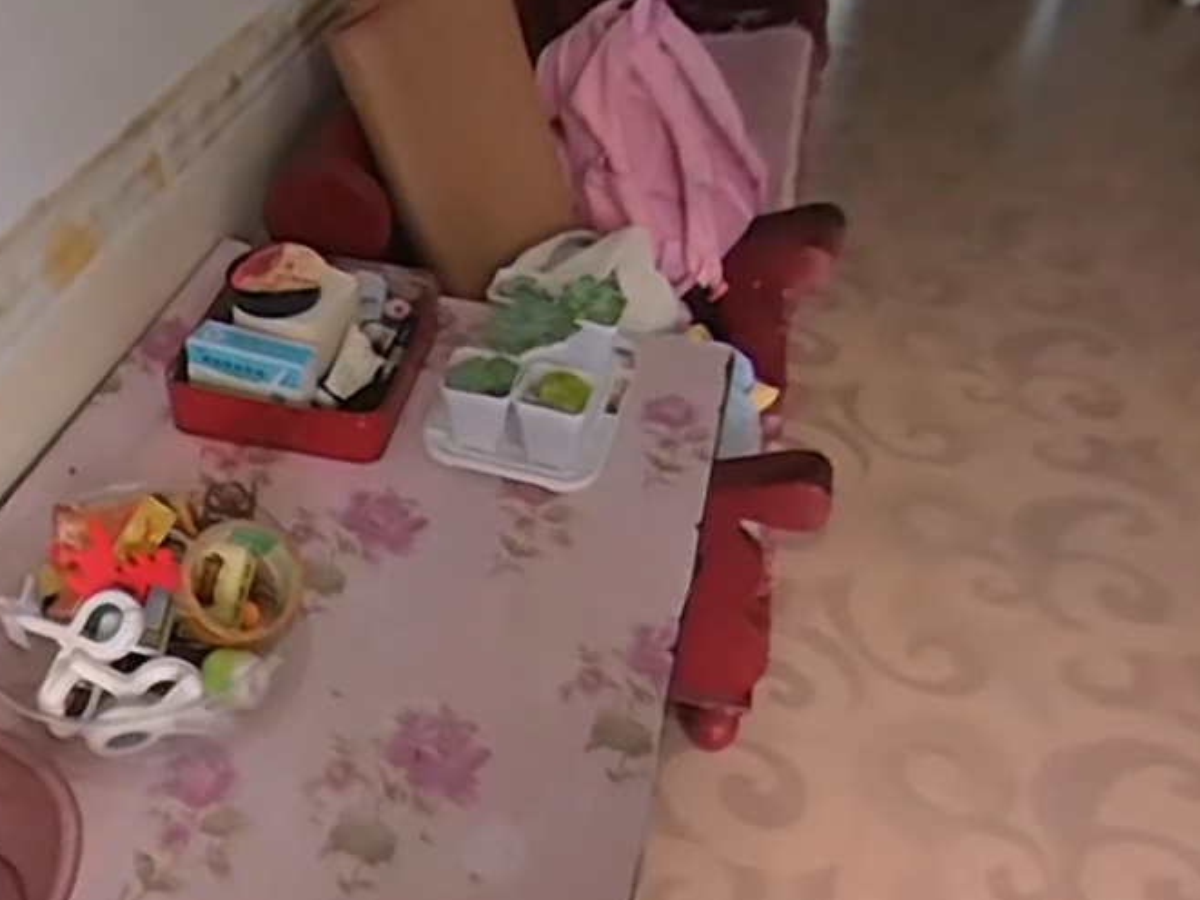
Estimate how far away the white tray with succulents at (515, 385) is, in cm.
113.4
